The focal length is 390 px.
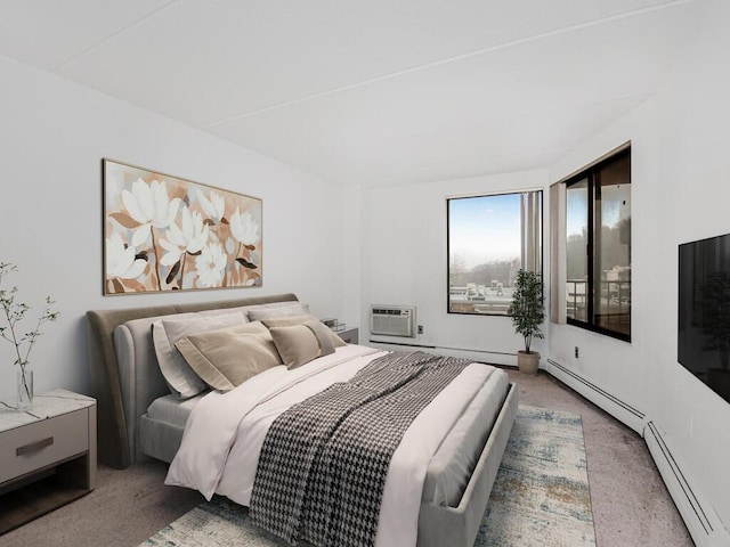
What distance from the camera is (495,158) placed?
433 cm

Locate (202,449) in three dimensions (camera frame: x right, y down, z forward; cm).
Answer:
(-85, 92, 205)

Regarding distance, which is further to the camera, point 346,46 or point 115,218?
point 115,218

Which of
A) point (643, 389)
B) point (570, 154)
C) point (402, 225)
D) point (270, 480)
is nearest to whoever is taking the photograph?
point (270, 480)

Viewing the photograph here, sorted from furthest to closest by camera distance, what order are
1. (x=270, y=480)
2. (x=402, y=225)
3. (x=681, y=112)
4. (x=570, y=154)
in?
(x=402, y=225) → (x=570, y=154) → (x=681, y=112) → (x=270, y=480)

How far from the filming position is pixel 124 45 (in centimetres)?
214

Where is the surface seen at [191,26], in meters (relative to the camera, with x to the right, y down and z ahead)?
(-0.88, -1.25, 1.98)

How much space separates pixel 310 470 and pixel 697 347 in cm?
202

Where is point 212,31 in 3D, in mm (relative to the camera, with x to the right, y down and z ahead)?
(-786, -1250, 2025)

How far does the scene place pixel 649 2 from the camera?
72.3 inches

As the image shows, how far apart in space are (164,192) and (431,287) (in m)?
3.57

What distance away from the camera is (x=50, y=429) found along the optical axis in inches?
80.7

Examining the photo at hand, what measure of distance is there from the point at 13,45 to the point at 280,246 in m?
2.62

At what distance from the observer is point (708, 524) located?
1.76 m

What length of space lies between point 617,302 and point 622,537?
2.16 metres

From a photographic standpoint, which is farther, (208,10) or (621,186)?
(621,186)

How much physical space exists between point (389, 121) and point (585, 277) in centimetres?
259

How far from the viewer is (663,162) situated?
8.91 ft

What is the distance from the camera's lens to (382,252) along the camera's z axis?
227 inches

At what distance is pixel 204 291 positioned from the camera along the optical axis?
11.3ft

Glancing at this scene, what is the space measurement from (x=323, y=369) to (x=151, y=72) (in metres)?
2.24

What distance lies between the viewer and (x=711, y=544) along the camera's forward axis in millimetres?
1673

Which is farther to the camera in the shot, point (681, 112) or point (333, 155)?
point (333, 155)
